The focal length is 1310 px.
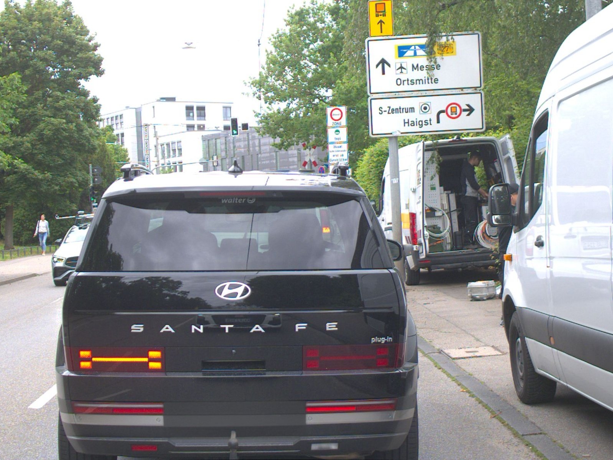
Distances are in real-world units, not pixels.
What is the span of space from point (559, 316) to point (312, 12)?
180 ft

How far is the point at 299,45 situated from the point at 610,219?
55.1m

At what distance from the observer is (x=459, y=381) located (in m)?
11.5

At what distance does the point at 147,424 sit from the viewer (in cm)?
609

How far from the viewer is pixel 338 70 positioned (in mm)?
61590

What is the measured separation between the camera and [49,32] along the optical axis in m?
58.3

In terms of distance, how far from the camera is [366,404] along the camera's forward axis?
20.2 ft

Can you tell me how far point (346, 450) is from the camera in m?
6.09

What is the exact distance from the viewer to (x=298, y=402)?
6.09m

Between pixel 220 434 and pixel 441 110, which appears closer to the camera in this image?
pixel 220 434

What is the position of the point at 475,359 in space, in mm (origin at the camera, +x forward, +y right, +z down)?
(12952, 1660, 1263)

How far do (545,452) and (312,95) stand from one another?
184 feet

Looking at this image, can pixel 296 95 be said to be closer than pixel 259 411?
No

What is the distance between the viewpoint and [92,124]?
194ft

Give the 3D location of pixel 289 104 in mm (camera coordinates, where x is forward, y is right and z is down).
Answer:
(62142, -828, -5926)

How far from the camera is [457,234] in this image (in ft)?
76.5

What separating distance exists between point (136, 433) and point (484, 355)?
758 cm

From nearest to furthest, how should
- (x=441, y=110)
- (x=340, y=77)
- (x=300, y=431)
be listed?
1. (x=300, y=431)
2. (x=441, y=110)
3. (x=340, y=77)

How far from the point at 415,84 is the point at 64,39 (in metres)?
38.4

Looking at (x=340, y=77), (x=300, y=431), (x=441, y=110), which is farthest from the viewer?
(x=340, y=77)

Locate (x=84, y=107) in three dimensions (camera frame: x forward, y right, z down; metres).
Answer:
(58.86, -10.01, -5.47)

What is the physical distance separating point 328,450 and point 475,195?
57.7 feet
